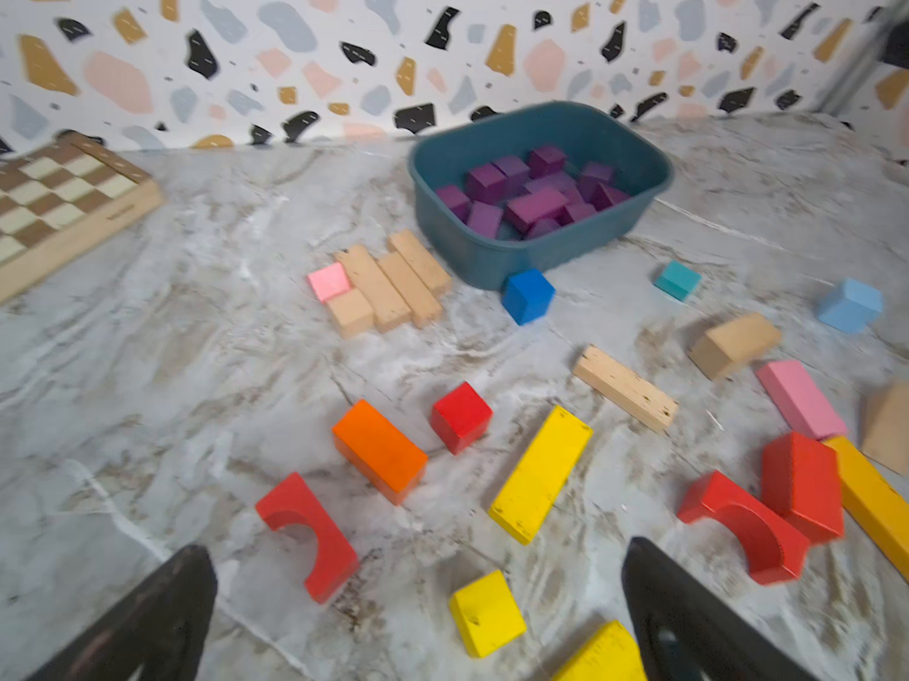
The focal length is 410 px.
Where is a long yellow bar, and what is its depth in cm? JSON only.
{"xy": [521, 507], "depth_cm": 24.8}
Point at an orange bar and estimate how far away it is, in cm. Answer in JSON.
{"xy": [375, 446], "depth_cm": 24.9}
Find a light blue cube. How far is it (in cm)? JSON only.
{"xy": [849, 309], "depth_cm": 35.5}
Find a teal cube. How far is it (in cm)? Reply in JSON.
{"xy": [679, 279], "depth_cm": 37.4}
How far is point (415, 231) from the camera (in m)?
0.408
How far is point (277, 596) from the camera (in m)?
0.227
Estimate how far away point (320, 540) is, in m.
0.219
